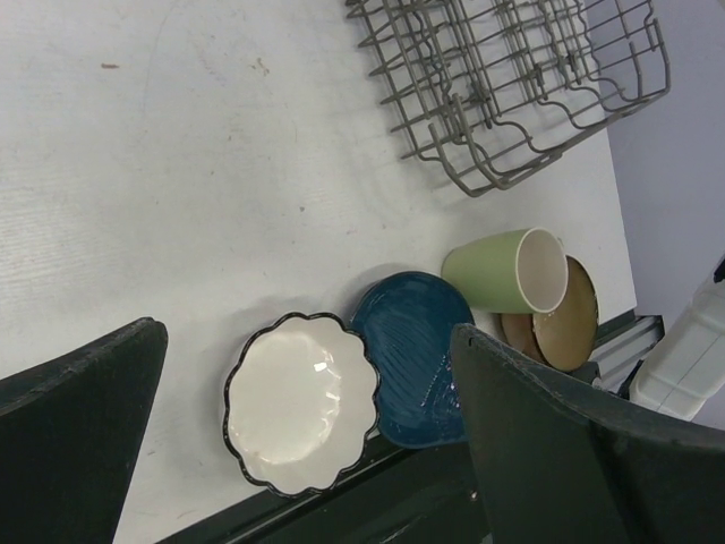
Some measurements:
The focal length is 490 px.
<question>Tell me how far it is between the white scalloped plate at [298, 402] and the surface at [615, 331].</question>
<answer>Looks like 55.4cm.</answer>
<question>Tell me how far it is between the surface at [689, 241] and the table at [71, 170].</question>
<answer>Looks like 82.7cm.</answer>
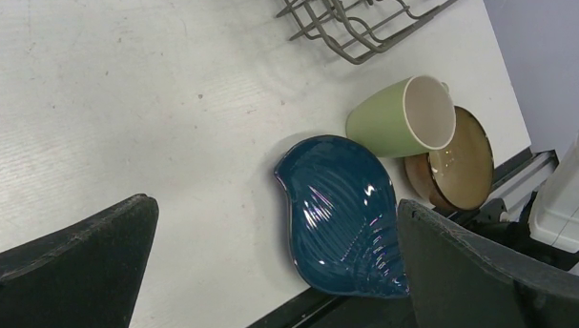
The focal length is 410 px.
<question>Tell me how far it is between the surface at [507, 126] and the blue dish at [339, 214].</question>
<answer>Looks like 42.6cm.</answer>
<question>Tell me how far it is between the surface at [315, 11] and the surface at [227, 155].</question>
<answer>Looks like 21.5cm.</answer>
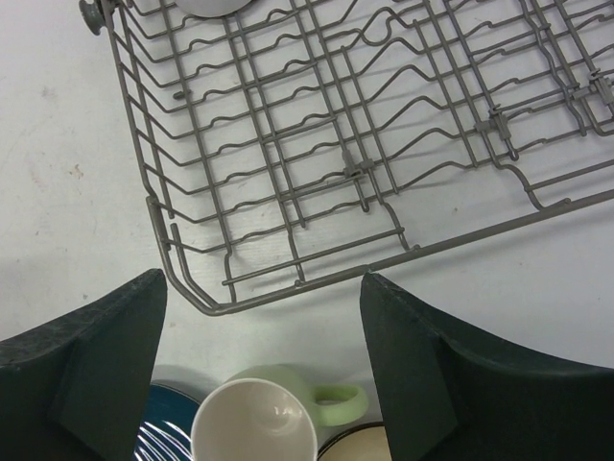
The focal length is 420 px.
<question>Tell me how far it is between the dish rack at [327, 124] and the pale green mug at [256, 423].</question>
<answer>Looks like 25.9cm.</answer>
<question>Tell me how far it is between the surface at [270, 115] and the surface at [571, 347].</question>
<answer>Looks like 31.8cm.</answer>
